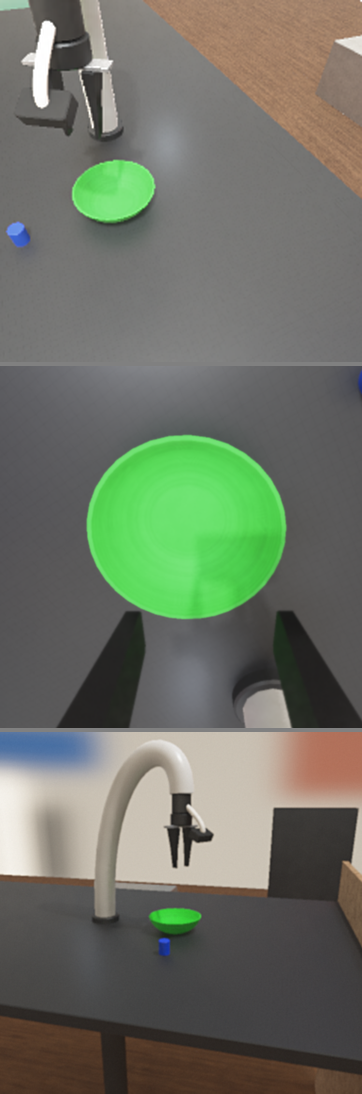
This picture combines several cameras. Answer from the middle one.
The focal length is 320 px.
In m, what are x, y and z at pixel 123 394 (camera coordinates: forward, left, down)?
(0.259, 0.045, -0.120)

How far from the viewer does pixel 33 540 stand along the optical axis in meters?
0.32

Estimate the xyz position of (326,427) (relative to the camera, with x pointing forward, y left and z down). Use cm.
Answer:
(26.1, -11.9, -9.8)

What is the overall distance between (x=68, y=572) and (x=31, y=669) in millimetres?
152

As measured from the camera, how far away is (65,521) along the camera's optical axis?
30.8 cm

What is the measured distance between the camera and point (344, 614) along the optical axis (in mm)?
340

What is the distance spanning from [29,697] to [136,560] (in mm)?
261

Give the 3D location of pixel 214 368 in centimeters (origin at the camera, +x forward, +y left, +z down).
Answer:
(24.8, -2.6, -13.6)

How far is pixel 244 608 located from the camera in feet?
1.12

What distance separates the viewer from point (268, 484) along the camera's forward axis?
0.780ft

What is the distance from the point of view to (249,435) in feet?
0.88

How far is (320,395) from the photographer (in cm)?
25.1

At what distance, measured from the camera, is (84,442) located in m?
0.28

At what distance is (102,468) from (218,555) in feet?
0.43

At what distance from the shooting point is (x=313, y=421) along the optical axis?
260mm
